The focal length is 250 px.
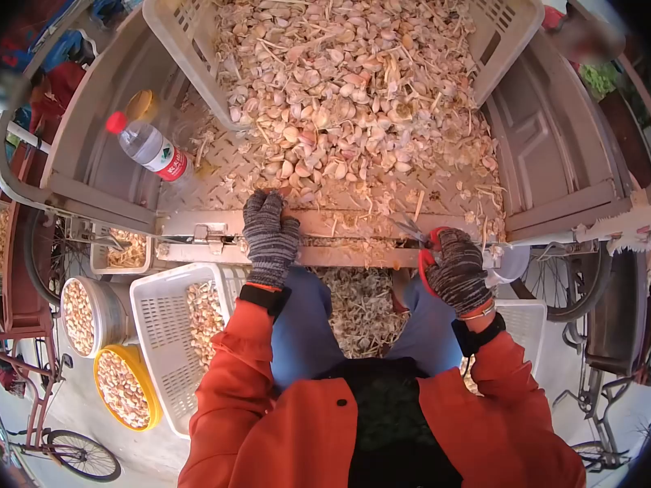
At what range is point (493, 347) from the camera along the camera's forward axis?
27.9cm

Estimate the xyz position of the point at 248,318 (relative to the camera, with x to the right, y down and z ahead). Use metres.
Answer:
(-0.100, 0.097, 0.304)

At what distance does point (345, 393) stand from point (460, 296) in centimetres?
20.1

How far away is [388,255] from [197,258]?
0.360m

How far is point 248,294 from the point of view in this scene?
33.8 centimetres

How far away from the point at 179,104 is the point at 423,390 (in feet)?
2.440

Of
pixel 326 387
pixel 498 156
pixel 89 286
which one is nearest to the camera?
pixel 326 387

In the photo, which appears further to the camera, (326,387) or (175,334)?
(175,334)

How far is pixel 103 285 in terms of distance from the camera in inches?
26.00

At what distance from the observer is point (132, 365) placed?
54.6 cm

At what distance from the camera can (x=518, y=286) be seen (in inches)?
32.34

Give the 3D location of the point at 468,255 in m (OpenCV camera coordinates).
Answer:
(0.202, 0.015, 0.312)

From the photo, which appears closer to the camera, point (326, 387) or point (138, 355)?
point (326, 387)

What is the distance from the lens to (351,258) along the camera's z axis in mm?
428

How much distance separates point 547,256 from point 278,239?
0.459 metres

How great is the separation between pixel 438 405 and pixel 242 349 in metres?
0.253

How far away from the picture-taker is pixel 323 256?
43.2 cm

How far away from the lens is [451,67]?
0.347 m

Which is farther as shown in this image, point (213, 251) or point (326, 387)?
point (213, 251)

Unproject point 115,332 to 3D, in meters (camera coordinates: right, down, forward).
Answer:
(-0.785, 0.330, 0.644)

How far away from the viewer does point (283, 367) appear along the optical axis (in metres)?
0.414

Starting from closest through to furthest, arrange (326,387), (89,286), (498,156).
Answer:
(326,387) < (498,156) < (89,286)

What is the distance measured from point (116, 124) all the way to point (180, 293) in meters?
0.755
